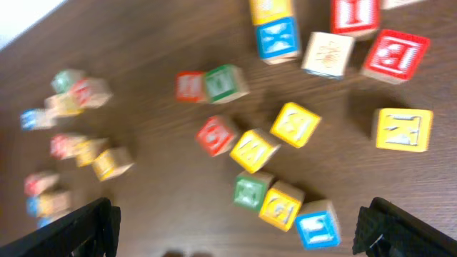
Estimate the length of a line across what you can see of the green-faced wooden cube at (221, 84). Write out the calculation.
Real span ≈ 3.9 cm
Opposite edges: (206, 91), (242, 77)
Span in pixels = √((242 - 206)² + (91 - 77)²) = 39 px
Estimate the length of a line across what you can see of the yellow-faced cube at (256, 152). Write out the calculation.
Real span ≈ 3.3 cm
Opposite edges: (241, 138), (267, 161)
Span in pixels = √((267 - 241)² + (161 - 138)²) = 35 px
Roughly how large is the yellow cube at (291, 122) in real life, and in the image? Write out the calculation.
Real span ≈ 3.3 cm
Opposite edges: (278, 115), (312, 134)
Span in pixels = √((312 - 278)² + (134 - 115)²) = 39 px
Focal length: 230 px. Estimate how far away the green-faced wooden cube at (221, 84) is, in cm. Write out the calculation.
Distance = focal length · real span / span in pixels = 230 · 3.9 / 39 = 23.0 cm
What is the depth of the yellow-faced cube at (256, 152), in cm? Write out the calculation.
Distance = focal length · real span / span in pixels = 230 · 3.3 / 35 = 21.7 cm
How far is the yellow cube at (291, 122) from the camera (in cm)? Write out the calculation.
Distance = focal length · real span / span in pixels = 230 · 3.3 / 39 = 19.5 cm
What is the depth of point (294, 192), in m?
0.225
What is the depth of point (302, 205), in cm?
22.7
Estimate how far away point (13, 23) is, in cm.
39.9
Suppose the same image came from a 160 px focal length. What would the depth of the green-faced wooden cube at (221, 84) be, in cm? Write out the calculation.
Distance = focal length · real span / span in pixels = 160 · 3.9 / 39 = 16.0 cm
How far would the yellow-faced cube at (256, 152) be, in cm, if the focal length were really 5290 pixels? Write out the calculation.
Distance = focal length · real span / span in pixels = 5290 · 3.3 / 35 = 498.8 cm
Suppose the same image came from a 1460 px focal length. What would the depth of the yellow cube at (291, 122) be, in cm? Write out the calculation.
Distance = focal length · real span / span in pixels = 1460 · 3.3 / 39 = 123.5 cm
